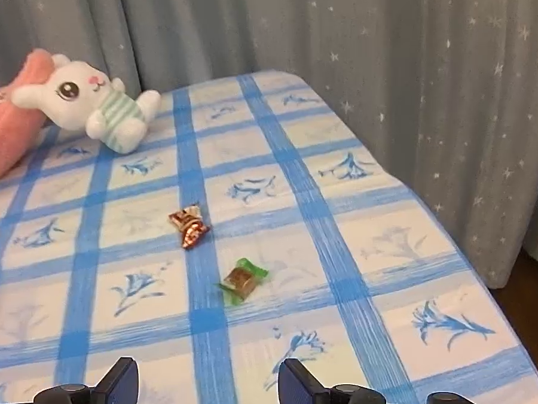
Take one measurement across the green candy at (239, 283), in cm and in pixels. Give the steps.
Real size ≈ 3.9 cm
Endpoints: (225, 302), (255, 265)
Size in pixels = sqrt((255 - 225)^2 + (302 - 265)^2) = 48 px
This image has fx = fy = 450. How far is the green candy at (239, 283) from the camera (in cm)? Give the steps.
Distance = focal length * real size / size in pixels = 450 * 3.9 / 48 = 36.6 cm
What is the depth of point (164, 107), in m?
0.718
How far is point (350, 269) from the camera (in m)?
0.367
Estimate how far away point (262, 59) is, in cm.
81.2
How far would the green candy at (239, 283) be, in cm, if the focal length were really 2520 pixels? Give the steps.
Distance = focal length * real size / size in pixels = 2520 * 3.9 / 48 = 204.8 cm
